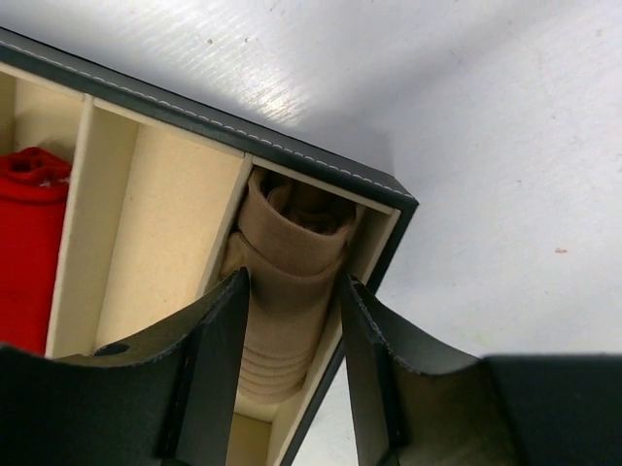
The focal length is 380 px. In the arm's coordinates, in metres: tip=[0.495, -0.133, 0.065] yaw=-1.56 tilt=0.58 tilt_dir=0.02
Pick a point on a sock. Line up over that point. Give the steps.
Sock: pixel (33, 175)
Spot straight below the gripper: (294, 280)
Gap right in the picture ≈ -0.101 m
Gap up in the picture ≈ 0.040 m
Picture right, in the arm's axes = (cos(yaw), sin(yaw)) = (cos(-1.56), sin(-1.56)) = (0.011, -1.000)
Picture up, in the arm's axes = (-sin(yaw), cos(yaw)) = (1.000, 0.011)
Move = gap right × picture right + gap up × picture up = -0.101 × (0.011, -1.000) + 0.040 × (1.000, 0.011) = (0.039, 0.101) m
Target = tip + move = (0.495, -0.133) + (0.039, 0.101) = (0.534, -0.032) m
Length of the move = √(0.039² + 0.101²) = 0.108 m
Lined up before moving (within 0.02 m)? 0.108 ≥ 0.02, so no
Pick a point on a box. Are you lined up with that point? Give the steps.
Box: pixel (162, 160)
Spot straight below the gripper: (294, 280)
Gap right in the picture ≈ -0.065 m
Gap up in the picture ≈ 0.042 m
Picture right, in the arm's axes = (cos(yaw), sin(yaw)) = (cos(-1.56), sin(-1.56)) = (0.011, -1.000)
Picture up, in the arm's axes = (-sin(yaw), cos(yaw)) = (1.000, 0.011)
Move = gap right × picture right + gap up × picture up = -0.065 × (0.011, -1.000) + 0.042 × (1.000, 0.011) = (0.041, 0.065) m
Target = tip + move = (0.495, -0.133) + (0.041, 0.065) = (0.536, -0.068) m
Length of the move = √(0.041² + 0.065²) = 0.077 m
Lined up (within 0.02 m)? 0.077 ≥ 0.02, so no
